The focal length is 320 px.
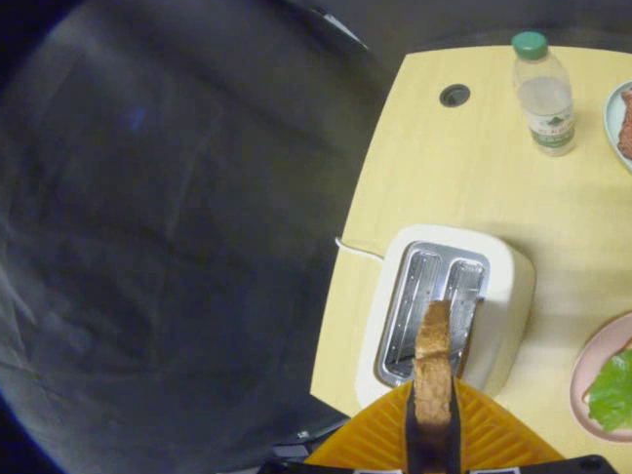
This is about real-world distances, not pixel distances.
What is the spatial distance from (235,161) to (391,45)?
445 mm

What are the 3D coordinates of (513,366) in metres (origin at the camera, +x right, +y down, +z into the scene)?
(0.242, 0.195, 0.322)

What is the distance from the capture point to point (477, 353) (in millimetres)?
214

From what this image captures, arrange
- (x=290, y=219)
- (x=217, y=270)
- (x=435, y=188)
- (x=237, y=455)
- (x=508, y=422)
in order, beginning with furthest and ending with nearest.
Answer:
(x=237, y=455) → (x=290, y=219) → (x=217, y=270) → (x=435, y=188) → (x=508, y=422)

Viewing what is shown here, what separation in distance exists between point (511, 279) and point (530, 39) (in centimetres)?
24.4

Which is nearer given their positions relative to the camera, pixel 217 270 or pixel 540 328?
pixel 540 328

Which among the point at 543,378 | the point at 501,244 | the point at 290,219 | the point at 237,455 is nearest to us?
the point at 501,244

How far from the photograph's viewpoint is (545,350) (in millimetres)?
297

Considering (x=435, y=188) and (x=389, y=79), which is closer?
(x=435, y=188)

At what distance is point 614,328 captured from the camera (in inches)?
8.87

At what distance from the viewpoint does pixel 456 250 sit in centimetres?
25.1

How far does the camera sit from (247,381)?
798mm

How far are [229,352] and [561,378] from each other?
2.341ft

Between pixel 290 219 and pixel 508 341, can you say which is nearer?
pixel 508 341

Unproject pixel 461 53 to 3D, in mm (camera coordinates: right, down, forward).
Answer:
(242, -433, 495)

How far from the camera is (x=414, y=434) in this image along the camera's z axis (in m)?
0.087

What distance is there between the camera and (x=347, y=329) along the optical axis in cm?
53.5

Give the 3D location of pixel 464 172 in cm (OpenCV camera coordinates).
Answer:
(21.6, -11.7, 43.5)

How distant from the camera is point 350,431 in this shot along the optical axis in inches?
3.73

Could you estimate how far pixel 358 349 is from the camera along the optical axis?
0.512 m

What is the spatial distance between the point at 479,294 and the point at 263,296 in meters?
0.610

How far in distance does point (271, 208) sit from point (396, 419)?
637mm

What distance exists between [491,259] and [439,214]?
0.238 metres
